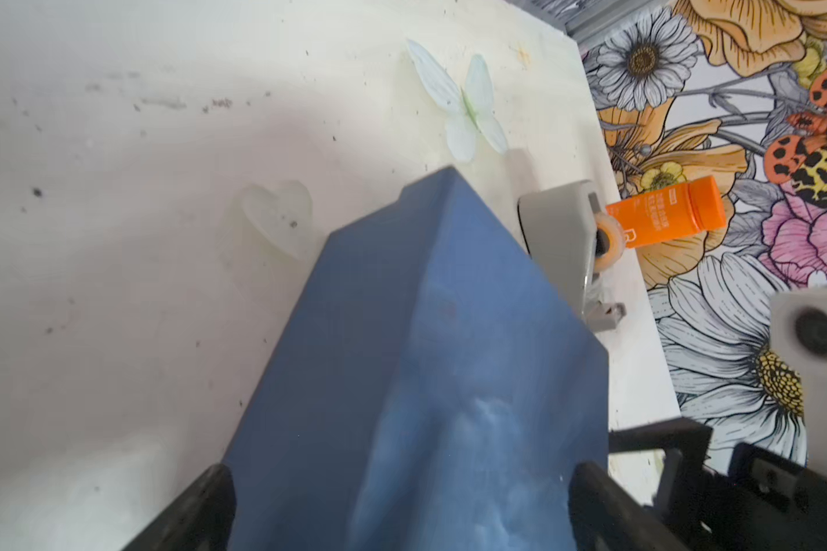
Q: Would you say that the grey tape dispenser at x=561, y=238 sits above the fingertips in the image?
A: yes
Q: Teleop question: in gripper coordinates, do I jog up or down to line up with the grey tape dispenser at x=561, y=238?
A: down
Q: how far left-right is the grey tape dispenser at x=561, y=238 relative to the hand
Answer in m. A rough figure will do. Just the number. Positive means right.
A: 0.12
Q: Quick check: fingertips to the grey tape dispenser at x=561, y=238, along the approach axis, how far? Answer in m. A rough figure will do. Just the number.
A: 0.22
